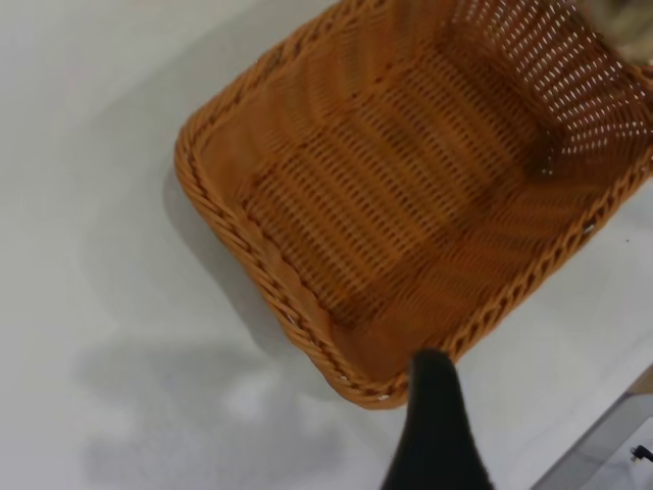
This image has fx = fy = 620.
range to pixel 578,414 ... 0.466m
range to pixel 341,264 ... 0.428m
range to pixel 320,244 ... 0.427m
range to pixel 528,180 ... 0.471m
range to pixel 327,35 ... 0.372m
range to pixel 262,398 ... 0.416m
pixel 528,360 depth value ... 0.464m
